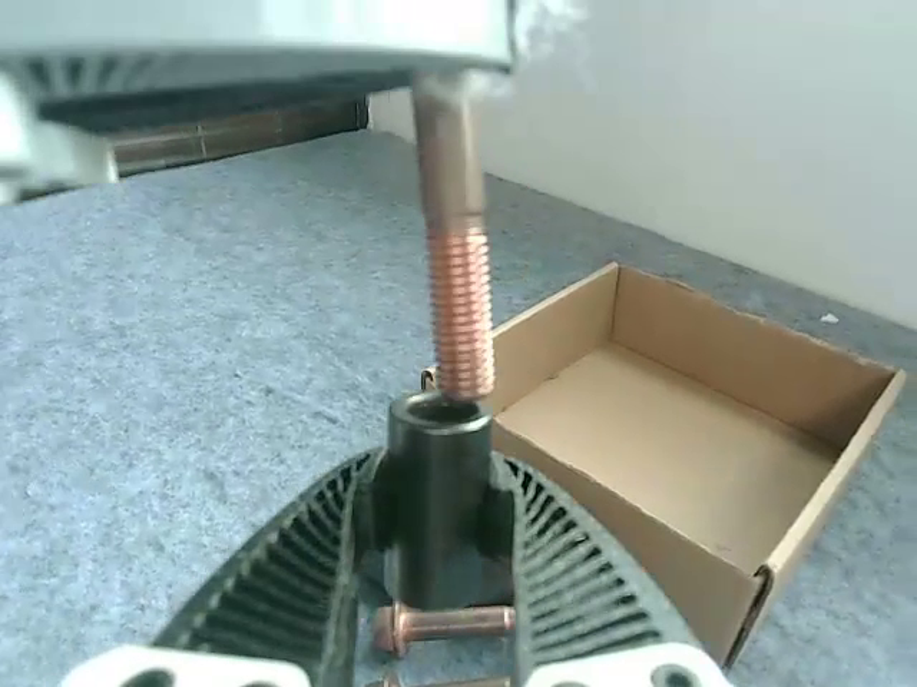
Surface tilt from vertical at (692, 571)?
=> Approx. 1 degree.
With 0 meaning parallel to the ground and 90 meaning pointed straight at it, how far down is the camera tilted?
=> Approx. 33 degrees.
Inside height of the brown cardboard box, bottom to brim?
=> Approx. 2.0 inches.
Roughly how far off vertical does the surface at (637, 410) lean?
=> Approx. 89 degrees.
